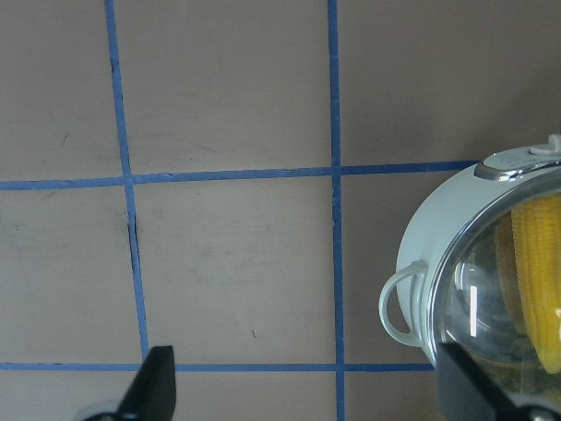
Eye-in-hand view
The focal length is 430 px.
From the end effector fingertips to the pot at (422, 246) it is 266 millimeters.
